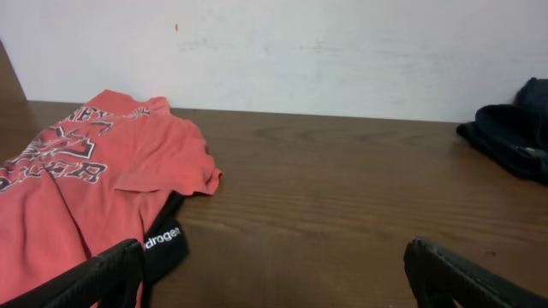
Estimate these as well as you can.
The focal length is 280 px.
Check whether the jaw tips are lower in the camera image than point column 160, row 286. no
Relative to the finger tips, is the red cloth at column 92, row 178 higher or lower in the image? higher
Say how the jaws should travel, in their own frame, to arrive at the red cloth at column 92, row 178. left by 22.6 centimetres, then down by 10.3 centimetres, then forward by 21.9 centimetres
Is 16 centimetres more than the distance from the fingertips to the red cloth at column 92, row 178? no
